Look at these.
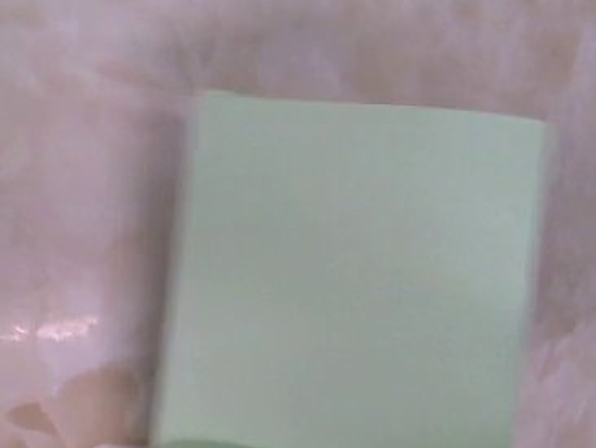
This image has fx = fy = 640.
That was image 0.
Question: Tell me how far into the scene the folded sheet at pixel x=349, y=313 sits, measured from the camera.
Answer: Approximately 6.7 inches.

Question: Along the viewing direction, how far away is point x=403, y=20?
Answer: Around 11.7 inches.

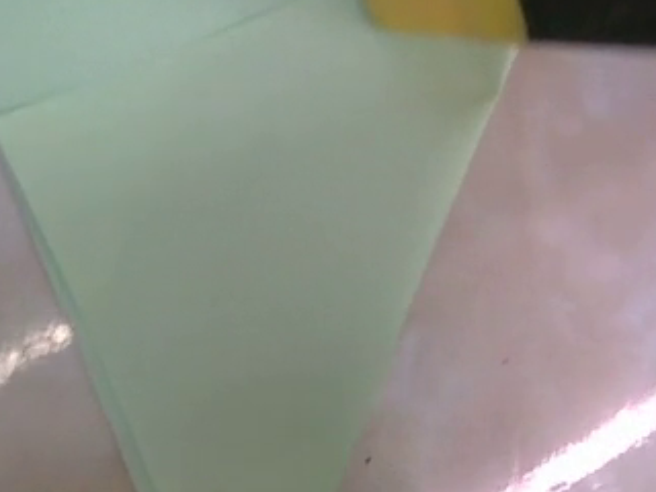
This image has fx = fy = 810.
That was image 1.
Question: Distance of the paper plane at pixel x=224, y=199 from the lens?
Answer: I'd estimate 5.0 inches.

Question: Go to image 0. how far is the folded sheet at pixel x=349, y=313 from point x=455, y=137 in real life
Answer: My estimate is 2.1 inches.

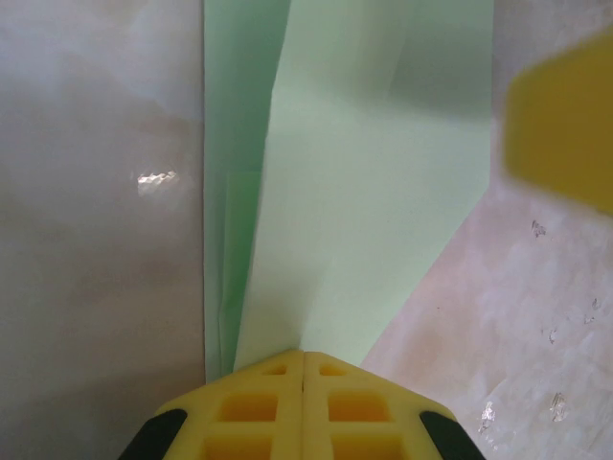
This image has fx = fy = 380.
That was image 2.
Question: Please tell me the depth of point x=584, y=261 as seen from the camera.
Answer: It's 7.1 inches away.

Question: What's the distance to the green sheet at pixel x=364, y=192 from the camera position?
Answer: The depth is 4.0 inches.

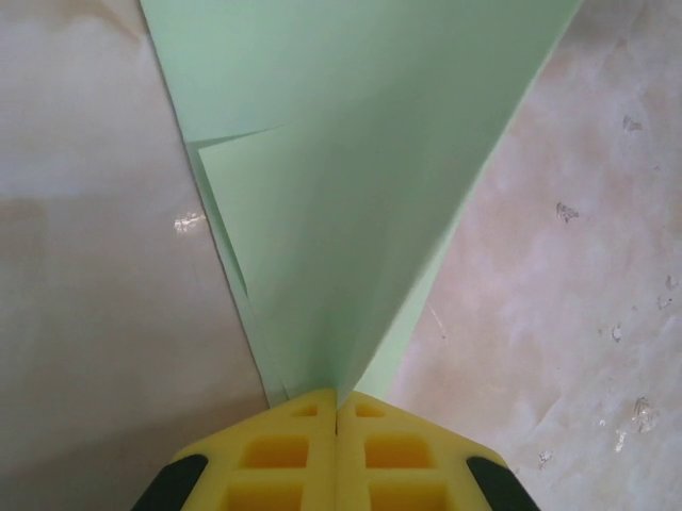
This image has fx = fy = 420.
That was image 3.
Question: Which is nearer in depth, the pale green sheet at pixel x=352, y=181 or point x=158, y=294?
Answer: Point x=158, y=294, I think.

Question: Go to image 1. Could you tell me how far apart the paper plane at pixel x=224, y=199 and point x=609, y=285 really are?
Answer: ~2.7 inches

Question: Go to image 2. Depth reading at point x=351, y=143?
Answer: It's about 3.8 inches away.

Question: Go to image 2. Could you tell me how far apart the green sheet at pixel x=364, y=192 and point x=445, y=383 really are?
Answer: It comes to 3.1 inches.

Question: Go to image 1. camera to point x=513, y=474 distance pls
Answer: 5.3 inches, roughly.

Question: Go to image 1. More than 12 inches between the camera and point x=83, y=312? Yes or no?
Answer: No

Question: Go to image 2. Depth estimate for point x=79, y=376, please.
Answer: Point x=79, y=376 sits about 2.7 inches away.

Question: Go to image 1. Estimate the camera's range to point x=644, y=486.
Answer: Looks like 5.5 inches.

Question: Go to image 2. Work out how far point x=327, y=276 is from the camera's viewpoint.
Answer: Depth: 3.8 inches.

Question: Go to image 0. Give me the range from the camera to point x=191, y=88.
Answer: 8.5 inches.

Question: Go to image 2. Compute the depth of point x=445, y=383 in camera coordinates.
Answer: Approximately 5.2 inches.

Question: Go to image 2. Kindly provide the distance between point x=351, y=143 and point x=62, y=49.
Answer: ~2.5 inches

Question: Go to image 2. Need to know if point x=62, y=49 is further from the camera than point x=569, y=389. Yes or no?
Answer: No

